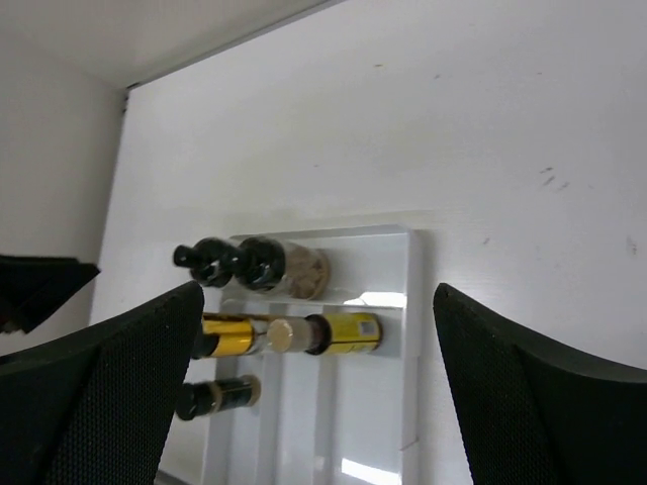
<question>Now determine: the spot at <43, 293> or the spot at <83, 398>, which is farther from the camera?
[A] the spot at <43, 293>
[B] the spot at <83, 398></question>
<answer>[A]</answer>
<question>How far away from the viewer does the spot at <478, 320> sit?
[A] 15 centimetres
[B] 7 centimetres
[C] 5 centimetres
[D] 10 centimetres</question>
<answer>[D]</answer>
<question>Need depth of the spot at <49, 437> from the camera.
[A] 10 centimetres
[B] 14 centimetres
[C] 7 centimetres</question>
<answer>[C]</answer>
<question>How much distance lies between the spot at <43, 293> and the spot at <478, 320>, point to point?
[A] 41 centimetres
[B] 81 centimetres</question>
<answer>[A]</answer>
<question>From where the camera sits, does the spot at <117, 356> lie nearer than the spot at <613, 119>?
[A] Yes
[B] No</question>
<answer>[A]</answer>
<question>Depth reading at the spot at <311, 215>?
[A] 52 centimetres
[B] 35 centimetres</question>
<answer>[A]</answer>
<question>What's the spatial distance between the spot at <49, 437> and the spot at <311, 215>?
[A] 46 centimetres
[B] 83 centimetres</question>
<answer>[A]</answer>
